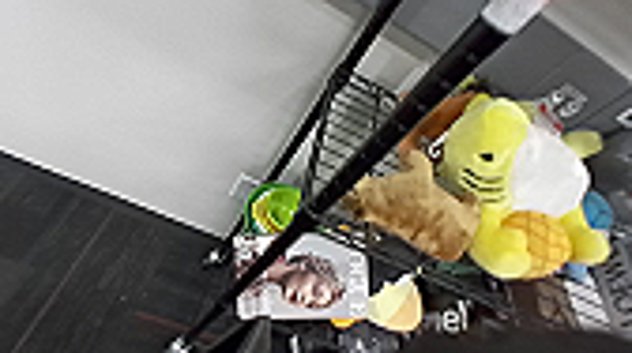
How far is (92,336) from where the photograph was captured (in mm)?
1056

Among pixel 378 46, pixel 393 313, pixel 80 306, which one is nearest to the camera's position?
pixel 378 46

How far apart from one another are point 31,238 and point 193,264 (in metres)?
0.531

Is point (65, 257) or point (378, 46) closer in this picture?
point (378, 46)

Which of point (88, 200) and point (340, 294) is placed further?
point (88, 200)

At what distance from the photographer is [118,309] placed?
1.124 m

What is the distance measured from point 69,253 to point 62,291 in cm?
12.9

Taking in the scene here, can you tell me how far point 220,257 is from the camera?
1.234 meters

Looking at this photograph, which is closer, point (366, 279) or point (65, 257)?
point (366, 279)

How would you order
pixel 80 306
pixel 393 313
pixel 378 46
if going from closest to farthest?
pixel 378 46
pixel 393 313
pixel 80 306

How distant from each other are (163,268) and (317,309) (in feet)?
2.691

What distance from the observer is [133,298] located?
1163 millimetres

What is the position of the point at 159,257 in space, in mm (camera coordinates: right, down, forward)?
(-575, 271, 1275)

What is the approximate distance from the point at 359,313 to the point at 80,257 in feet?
3.321

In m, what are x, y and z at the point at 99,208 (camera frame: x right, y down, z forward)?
(-0.801, 0.086, 1.269)

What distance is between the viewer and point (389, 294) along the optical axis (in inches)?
30.06

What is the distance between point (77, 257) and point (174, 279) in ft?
1.085

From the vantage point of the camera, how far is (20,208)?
45.31 inches

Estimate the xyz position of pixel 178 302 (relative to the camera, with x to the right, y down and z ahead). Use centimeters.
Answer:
(-48.2, 42.4, 122.1)

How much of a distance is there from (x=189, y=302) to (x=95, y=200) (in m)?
0.528

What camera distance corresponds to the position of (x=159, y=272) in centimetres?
124.7

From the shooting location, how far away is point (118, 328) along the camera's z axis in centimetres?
109.8

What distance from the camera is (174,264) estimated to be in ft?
4.214
